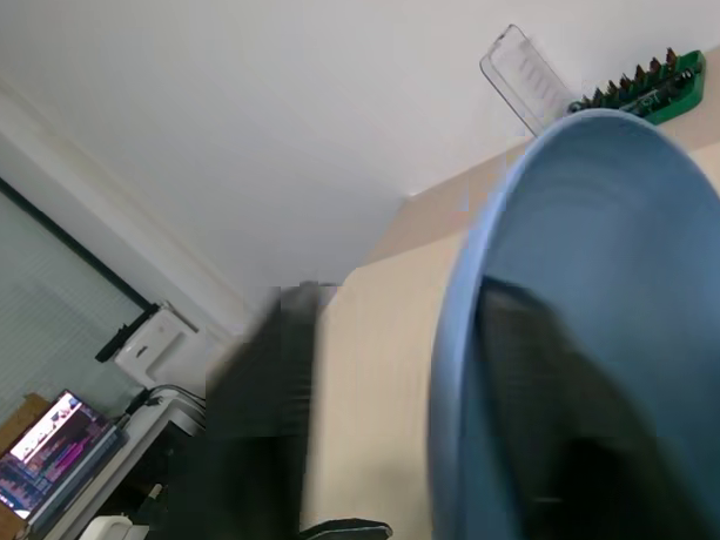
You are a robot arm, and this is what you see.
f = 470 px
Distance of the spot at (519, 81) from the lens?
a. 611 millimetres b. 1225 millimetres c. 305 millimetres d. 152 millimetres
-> a
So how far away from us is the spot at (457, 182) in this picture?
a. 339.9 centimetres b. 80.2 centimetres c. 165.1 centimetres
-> b
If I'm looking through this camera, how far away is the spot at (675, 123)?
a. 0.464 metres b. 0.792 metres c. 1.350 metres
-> a
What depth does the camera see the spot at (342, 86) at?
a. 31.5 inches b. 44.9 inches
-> a
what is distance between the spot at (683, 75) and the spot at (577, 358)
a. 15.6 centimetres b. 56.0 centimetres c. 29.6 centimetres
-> b
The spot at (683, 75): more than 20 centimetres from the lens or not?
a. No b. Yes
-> b
